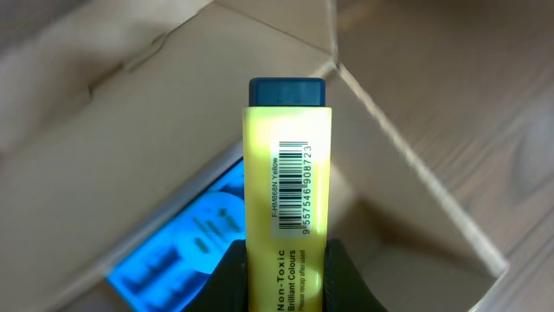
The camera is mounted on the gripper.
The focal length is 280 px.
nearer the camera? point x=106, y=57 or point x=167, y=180 Point x=167, y=180 is nearer.
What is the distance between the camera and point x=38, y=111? It's 185 millimeters away.
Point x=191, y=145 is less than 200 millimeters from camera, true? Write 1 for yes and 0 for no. 1
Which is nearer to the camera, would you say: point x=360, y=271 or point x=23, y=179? Point x=23, y=179 is nearer the lens.
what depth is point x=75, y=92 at Its depth is about 191 millimeters.
